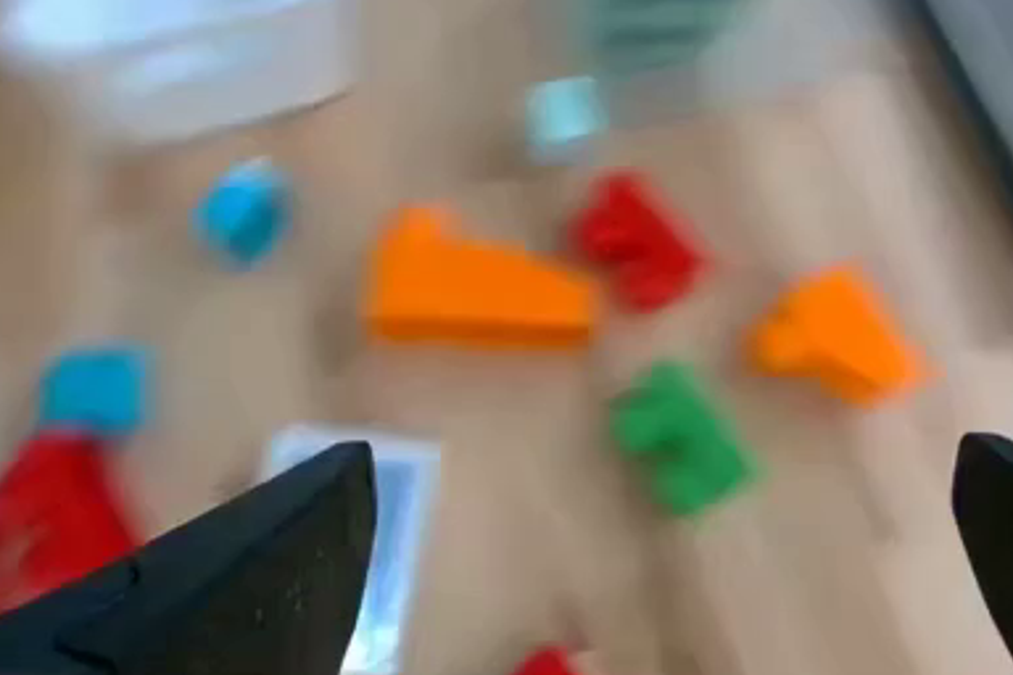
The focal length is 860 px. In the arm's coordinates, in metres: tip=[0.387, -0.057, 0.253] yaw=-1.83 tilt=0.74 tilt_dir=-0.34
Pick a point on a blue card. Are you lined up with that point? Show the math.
Blue card: at (394, 555)
Going straight down, the gripper lands at: (580, 619)
Error right in the picture ~ -0.074 m
Error up in the picture ~ 0.022 m
Picture right, in the arm's axes = (cos(yaw), sin(yaw)) = (cos(-1.83), sin(-1.83)) = (-0.256, -0.967)
Picture up, in the arm's axes = (-sin(yaw), cos(yaw)) = (0.967, -0.256)
Move = error right * picture right + error up * picture up = -0.074 * (-0.256, -0.967) + 0.022 * (0.967, -0.256) = (0.040, 0.066) m
New position = tip + move = (0.387, -0.057) + (0.040, 0.066) = (0.427, 0.009) m
Distance to move = sqrt(0.040**2 + 0.066**2) = 0.077 m
Lined up (within 0.02 m)? 0.077 >= 0.02, so no
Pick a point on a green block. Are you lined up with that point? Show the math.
Green block: at (674, 431)
Going straight down, the gripper lands at: (580, 619)
Error right in the picture ~ 0.037 m
Error up in the picture ~ 0.075 m
Picture right, in the arm's axes = (cos(yaw), sin(yaw)) = (cos(-1.83), sin(-1.83)) = (-0.256, -0.967)
Picture up, in the arm's axes = (-sin(yaw), cos(yaw)) = (0.967, -0.256)
Move = error right * picture right + error up * picture up = 0.037 * (-0.256, -0.967) + 0.075 * (0.967, -0.256) = (0.063, -0.055) m
New position = tip + move = (0.387, -0.057) + (0.063, -0.055) = (0.450, -0.112) m
Distance to move = sqrt(0.063**2 + (-0.055)**2) = 0.084 m
Lined up (within 0.02 m)? 0.084 >= 0.02, so no
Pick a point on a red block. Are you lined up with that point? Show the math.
Red block: at (637, 238)
Going straight down, the gripper lands at: (580, 619)
Error right in the picture ~ 0.022 m
Error up in the picture ~ 0.163 m
Picture right, in the arm's axes = (cos(yaw), sin(yaw)) = (cos(-1.83), sin(-1.83)) = (-0.256, -0.967)
Picture up, in the arm's axes = (-sin(yaw), cos(yaw)) = (0.967, -0.256)
Move = error right * picture right + error up * picture up = 0.022 * (-0.256, -0.967) + 0.163 * (0.967, -0.256) = (0.152, -0.063) m
New position = tip + move = (0.387, -0.057) + (0.152, -0.063) = (0.539, -0.120) m
Distance to move = sqrt(0.152**2 + (-0.063)**2) = 0.165 m
Lined up (within 0.02 m)? 0.165 >= 0.02, so no
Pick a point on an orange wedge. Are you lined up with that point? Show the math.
Orange wedge: at (470, 288)
Going straight down, the gripper lands at: (580, 619)
Error right in the picture ~ -0.050 m
Error up in the picture ~ 0.131 m
Picture right, in the arm's axes = (cos(yaw), sin(yaw)) = (cos(-1.83), sin(-1.83)) = (-0.256, -0.967)
Picture up, in the arm's axes = (-sin(yaw), cos(yaw)) = (0.967, -0.256)
Move = error right * picture right + error up * picture up = -0.050 * (-0.256, -0.967) + 0.131 * (0.967, -0.256) = (0.139, 0.015) m
New position = tip + move = (0.387, -0.057) + (0.139, 0.015) = (0.526, -0.042) m
Distance to move = sqrt(0.139**2 + 0.015**2) = 0.140 m
Lined up (within 0.02 m)? 0.140 >= 0.02, so no
